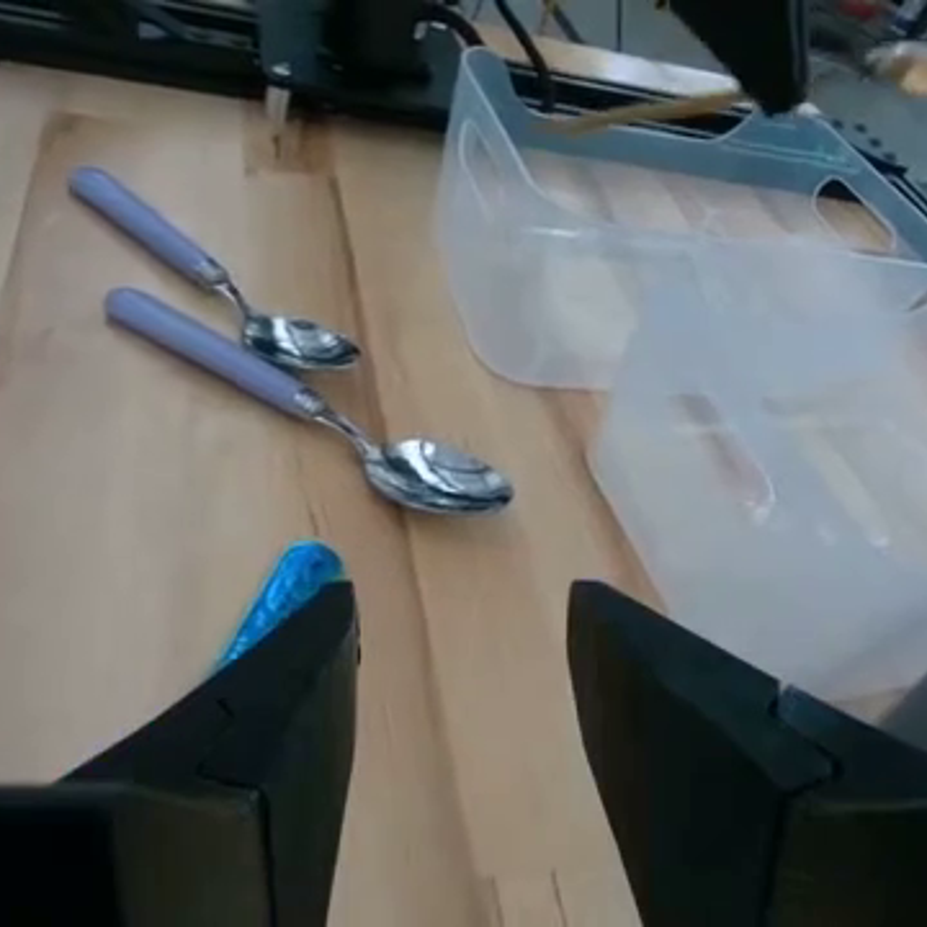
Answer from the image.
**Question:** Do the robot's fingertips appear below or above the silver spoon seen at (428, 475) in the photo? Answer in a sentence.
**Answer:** In the photo, the robot's fingertips are below the silver spoon seen at (428, 475).

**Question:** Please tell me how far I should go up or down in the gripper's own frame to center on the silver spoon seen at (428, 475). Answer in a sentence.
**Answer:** Go 4.5 centimeters down.

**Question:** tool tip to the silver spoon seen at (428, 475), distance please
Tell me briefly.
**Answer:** About 16.9 centimeters straight-line.

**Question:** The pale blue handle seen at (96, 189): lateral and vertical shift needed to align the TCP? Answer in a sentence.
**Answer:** Jog 13.5 centimeters left and 4.2 centimeters up.

